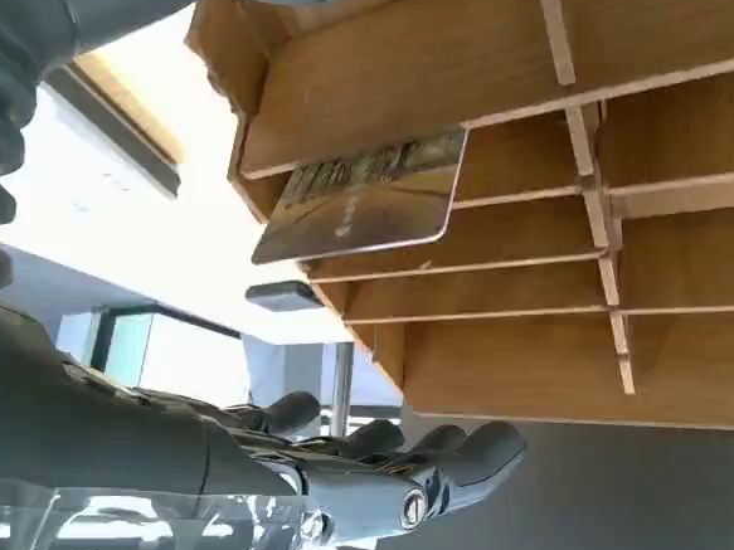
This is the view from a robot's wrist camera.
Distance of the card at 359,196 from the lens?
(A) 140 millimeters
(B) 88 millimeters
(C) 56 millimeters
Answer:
(A)
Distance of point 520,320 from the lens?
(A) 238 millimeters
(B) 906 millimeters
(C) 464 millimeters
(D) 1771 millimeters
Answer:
(A)
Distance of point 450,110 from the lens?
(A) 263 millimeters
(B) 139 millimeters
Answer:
(B)
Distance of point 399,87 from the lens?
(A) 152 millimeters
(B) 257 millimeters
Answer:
(A)
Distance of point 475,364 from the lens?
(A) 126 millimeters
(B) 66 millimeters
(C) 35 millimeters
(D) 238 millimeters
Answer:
(D)
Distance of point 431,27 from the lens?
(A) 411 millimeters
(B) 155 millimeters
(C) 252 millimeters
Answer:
(B)
